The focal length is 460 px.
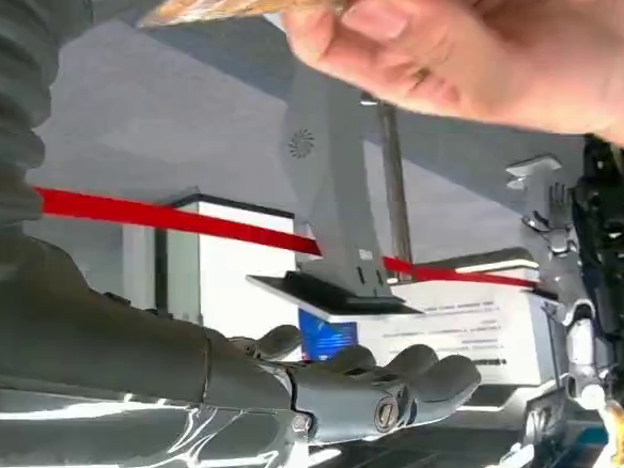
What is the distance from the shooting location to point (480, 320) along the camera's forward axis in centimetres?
739.2

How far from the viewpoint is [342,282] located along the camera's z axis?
124.0cm

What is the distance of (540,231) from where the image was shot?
1.739 meters

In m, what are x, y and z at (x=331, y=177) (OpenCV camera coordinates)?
(0.059, -0.158, 1.310)

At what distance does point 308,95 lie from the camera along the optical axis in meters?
1.414

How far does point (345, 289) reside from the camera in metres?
1.233

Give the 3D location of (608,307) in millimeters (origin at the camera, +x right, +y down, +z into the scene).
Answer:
(1109, 274, 1621)

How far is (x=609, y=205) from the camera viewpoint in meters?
1.655

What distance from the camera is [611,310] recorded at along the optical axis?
1612 millimetres

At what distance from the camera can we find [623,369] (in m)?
1.564

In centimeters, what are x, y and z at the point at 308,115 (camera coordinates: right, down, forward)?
(-0.8, -35.4, 139.9)

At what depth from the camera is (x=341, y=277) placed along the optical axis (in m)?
1.246
